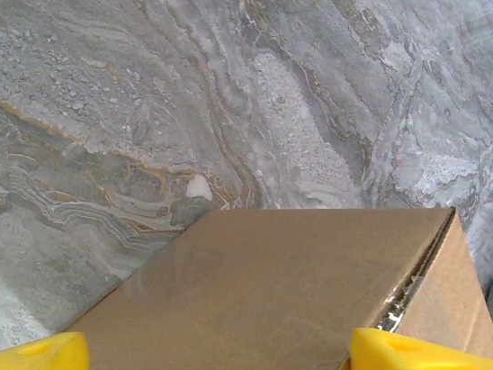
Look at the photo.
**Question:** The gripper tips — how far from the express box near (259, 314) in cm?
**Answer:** Approximately 3.4 centimeters

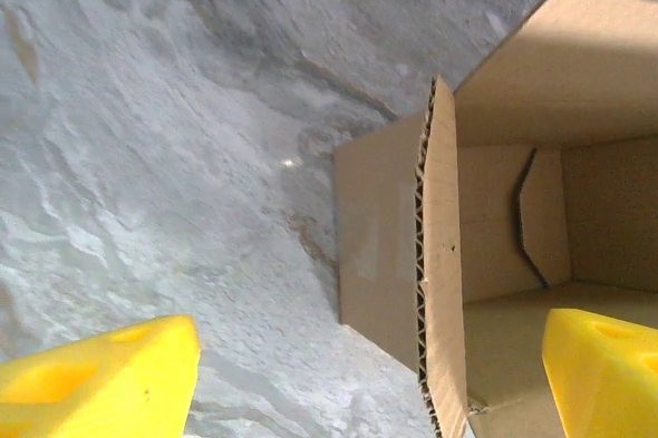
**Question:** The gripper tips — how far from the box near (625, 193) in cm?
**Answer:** Approximately 33.7 centimeters

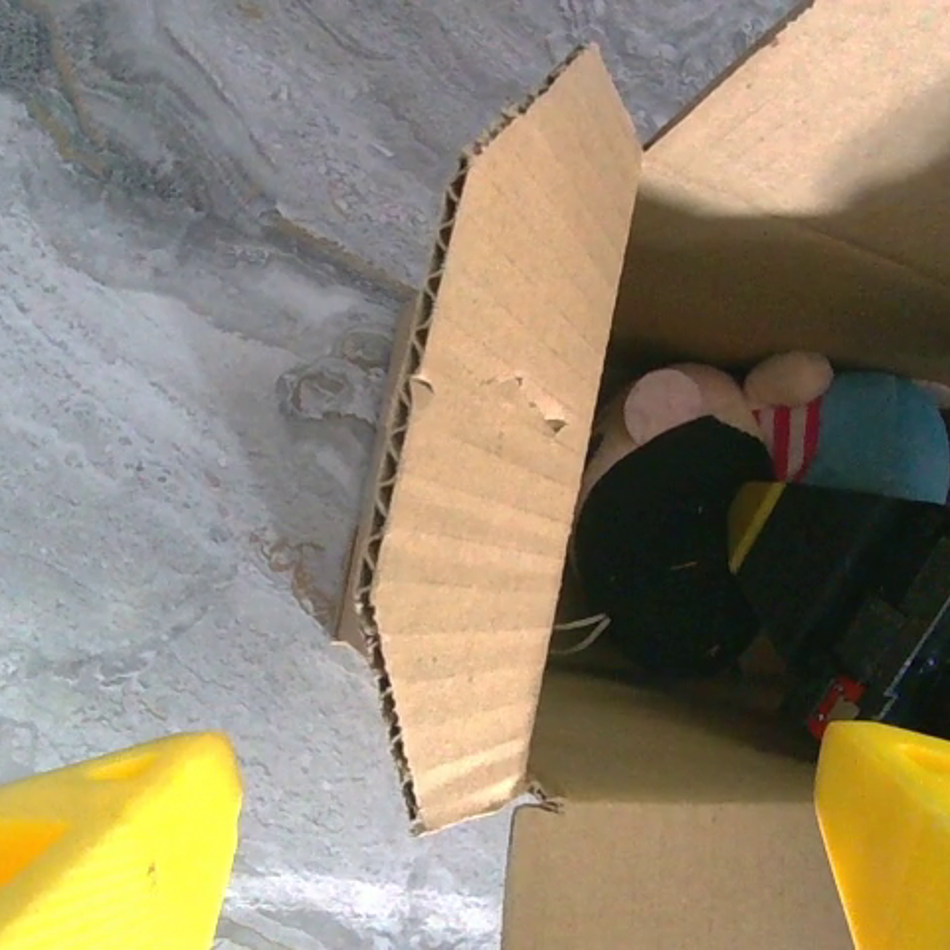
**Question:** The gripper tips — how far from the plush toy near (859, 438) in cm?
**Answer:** Approximately 22.3 centimeters

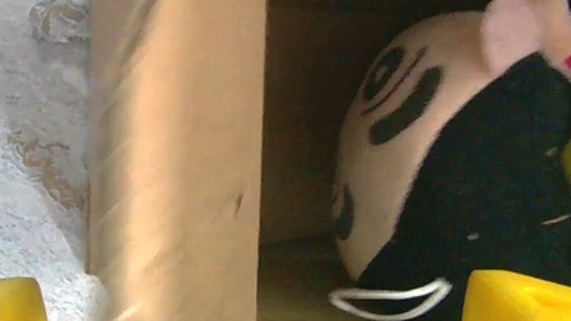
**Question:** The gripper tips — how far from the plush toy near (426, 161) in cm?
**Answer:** Approximately 9.9 centimeters

